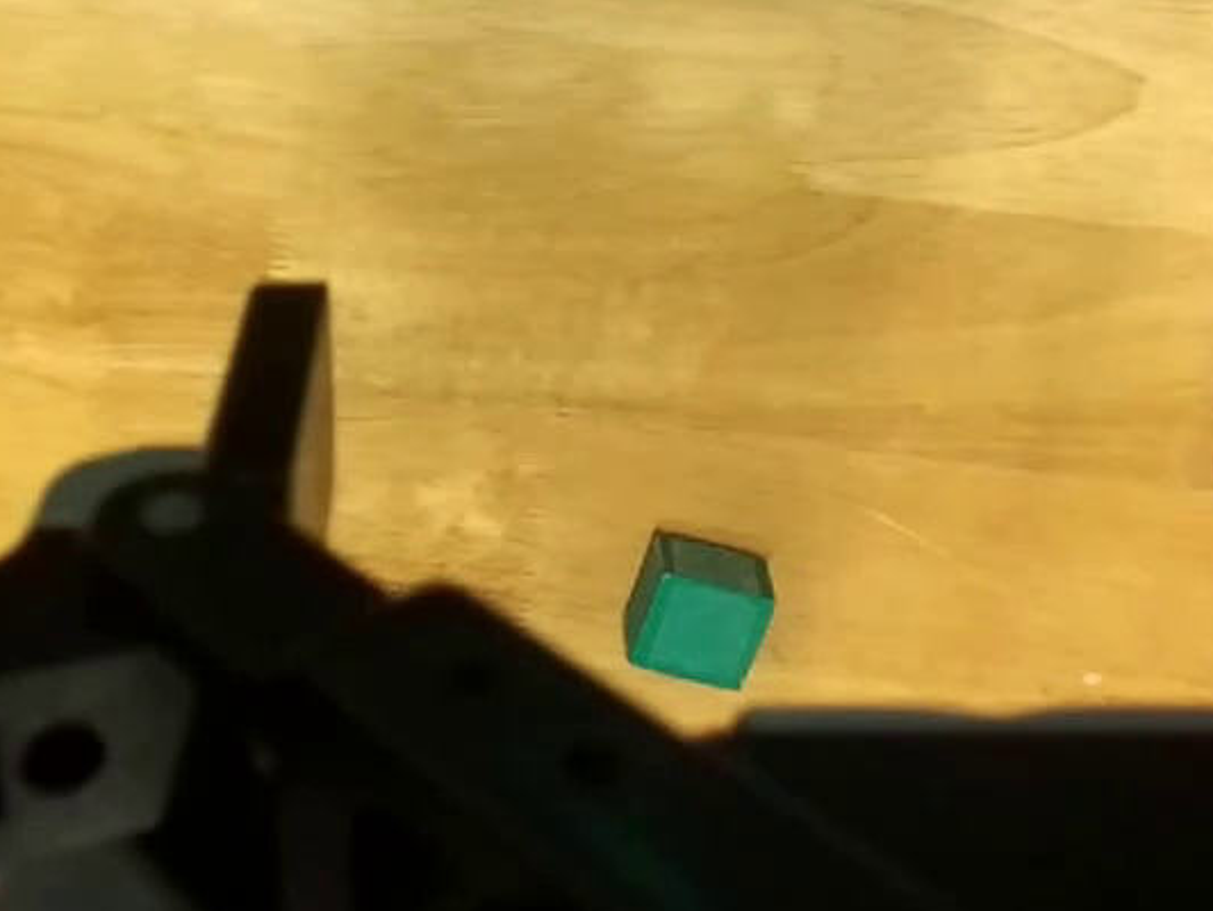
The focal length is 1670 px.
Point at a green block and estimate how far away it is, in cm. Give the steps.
Location: (699, 604)
Opposite edges: (632, 593), (766, 629)
Size in the image = sqrt((766 - 632)^2 + (629 - 593)^2) = 139 px
Actual size ≈ 3.9 cm
Depth = focal length * actual size / size in the image = 1670 * 3.9 / 139 = 46.9 cm
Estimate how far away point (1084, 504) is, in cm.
49.1
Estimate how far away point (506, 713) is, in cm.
8.7
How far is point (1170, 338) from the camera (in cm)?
47.2
